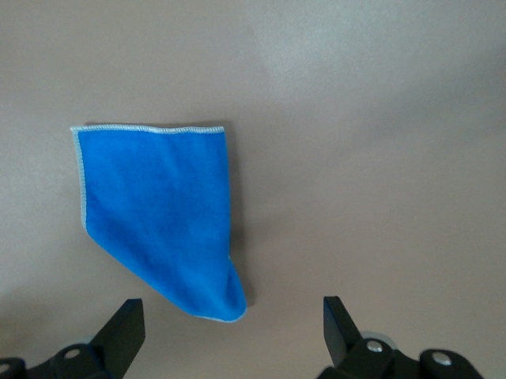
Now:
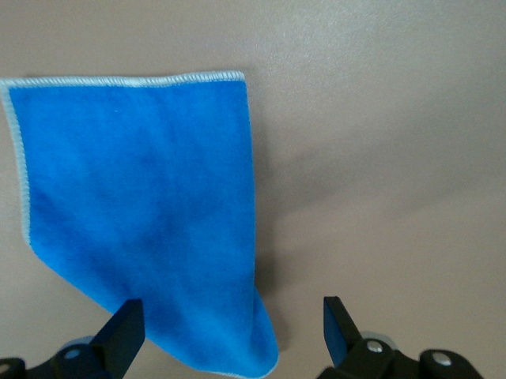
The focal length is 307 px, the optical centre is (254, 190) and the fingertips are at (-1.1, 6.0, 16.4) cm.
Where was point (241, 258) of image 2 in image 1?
[220, 241]
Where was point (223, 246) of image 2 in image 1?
[209, 233]
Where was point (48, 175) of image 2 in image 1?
[98, 184]
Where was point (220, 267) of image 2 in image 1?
[207, 246]
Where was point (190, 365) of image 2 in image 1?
[188, 311]
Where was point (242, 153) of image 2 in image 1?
[221, 176]
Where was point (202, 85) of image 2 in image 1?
[197, 135]
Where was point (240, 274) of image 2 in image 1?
[219, 251]
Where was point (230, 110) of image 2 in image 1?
[214, 151]
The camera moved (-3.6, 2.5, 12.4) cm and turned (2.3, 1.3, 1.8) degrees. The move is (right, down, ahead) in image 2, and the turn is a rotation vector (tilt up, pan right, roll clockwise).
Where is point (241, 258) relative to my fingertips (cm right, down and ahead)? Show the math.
Match in image 1: (220, 241)
Lens distortion: small
With the camera's turn undone = (220, 241) rotated by (-2.3, -1.3, -1.8) degrees = (214, 255)
Parallax in x = 214 - 241 = -27 px
Pixels from centre = 214 - 254 = -40 px
Depth = (focal length · move right - pixels from centre · move ahead) / parallax = (307 · (-3.6) - (-40) · 12.4) / (-27) = (-1105.2 - (-496)) / (-27) = -609.2 / (-27) = 22.6 cm
Right of the camera = (x - centre x) · depth / focal length = (241 - 254) · 22.6 / 307 = -1.0 cm
Down from the camera = (y - centre y) · depth / focal length = (258 - 190) · 22.6 / 307 = 5.0 cm
Offset = (right, down, depth) - fingertips = (-1.0, 5.0, 22.6) - (-1.1, 6.0, 16.4) = (0.1, -1.0, 6.2) cm
Between the fingers? no
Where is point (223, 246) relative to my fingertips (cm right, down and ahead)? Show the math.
Match in image 1: (209, 233)
Lens distortion: small
With the camera's turn undone = (209, 233) rotated by (-2.3, -1.3, -1.8) degrees = (203, 247)
Parallax in x = 203 - 223 = -20 px
Pixels from centre = 203 - 254 = -51 px
Depth = (focal length · move right - pixels from centre · move ahead) / parallax = (307 · (-3.6) - (-51) · 12.4) / (-20) = (-1105.2 - (-632.4)) / (-20) = -472.8 / (-20) = 23.6 cm
Right of the camera = (x - centre x) · depth / focal length = (223 - 254) · 23.6 / 307 = -2.4 cm
Down from the camera = (y - centre y) · depth / focal length = (246 - 190) · 23.6 / 307 = 4.3 cm
Offset = (right, down, depth) - fingertips = (-2.4, 4.3, 23.6) - (-1.1, 6.0, 16.4) = (-1.3, -1.7, 7.2) cm
Between the fingers? no
